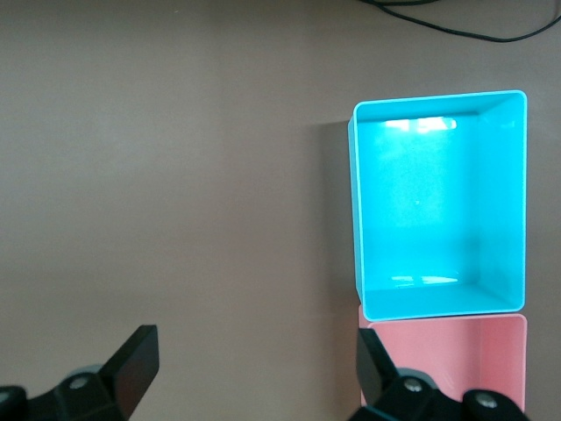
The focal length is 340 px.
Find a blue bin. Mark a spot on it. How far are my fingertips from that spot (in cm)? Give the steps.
Where the fingertips would meet: at (260, 335), depth ~ 16.4 cm
Blue bin: at (439, 161), depth ~ 58.0 cm
Forward = object depth - fingertip depth = 58.0 - 16.4 = 41.6 cm
Right of the fingertips ~ 28.0 cm
Down from the fingertips ~ -14.6 cm
Total distance = sqrt(forward**2 + right**2 + down**2) = sqrt(41.6**2 + 28.0**2 + (-14.6)**2) = 52.2 cm
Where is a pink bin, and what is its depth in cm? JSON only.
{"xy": [466, 353], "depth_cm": 61.2}
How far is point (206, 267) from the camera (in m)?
0.604
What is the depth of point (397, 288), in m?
0.603
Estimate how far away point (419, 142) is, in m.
0.577
